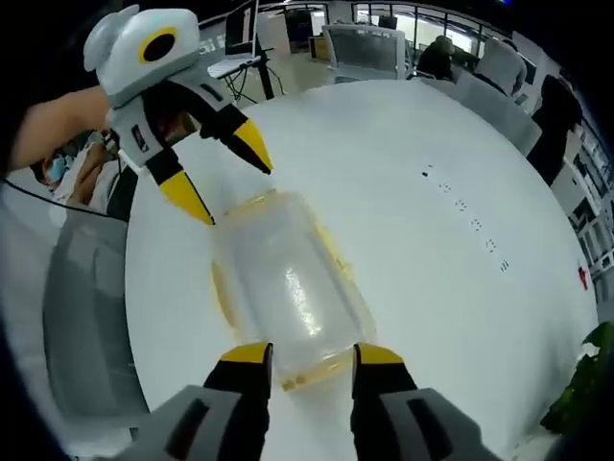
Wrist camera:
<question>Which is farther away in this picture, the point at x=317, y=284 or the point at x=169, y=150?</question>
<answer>the point at x=317, y=284</answer>
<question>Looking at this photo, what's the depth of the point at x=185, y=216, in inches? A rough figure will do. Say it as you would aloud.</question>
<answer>twelve inches</answer>
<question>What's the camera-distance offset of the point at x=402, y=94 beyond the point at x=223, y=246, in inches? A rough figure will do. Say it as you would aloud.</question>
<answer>seven inches</answer>
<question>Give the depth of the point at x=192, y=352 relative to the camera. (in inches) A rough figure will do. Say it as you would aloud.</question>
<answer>eight inches</answer>
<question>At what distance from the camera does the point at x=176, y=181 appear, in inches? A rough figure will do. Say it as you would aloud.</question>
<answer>four inches</answer>
